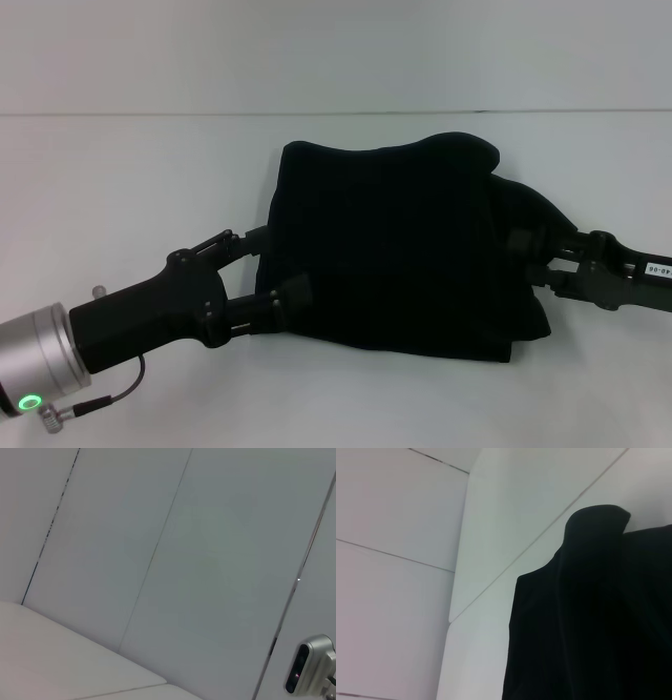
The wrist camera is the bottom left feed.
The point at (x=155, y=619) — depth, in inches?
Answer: 39.1
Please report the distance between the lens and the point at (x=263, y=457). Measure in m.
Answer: 0.922
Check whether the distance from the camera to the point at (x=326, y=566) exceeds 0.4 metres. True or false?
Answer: true
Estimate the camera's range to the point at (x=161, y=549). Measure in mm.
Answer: 1012
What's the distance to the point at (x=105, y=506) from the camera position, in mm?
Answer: 1115
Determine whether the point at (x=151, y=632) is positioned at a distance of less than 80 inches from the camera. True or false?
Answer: true
